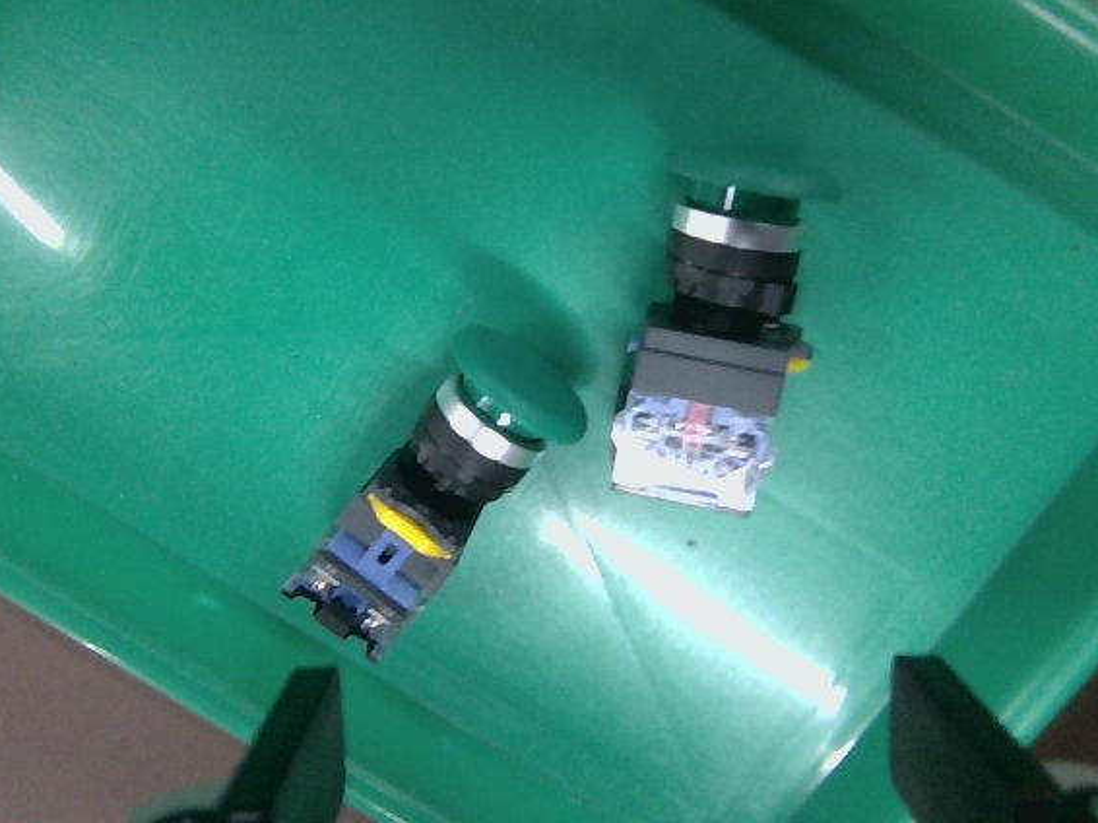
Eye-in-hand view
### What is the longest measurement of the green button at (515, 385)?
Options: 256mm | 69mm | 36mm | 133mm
36mm

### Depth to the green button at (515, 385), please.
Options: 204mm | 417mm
204mm

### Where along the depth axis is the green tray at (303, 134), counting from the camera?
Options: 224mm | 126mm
224mm

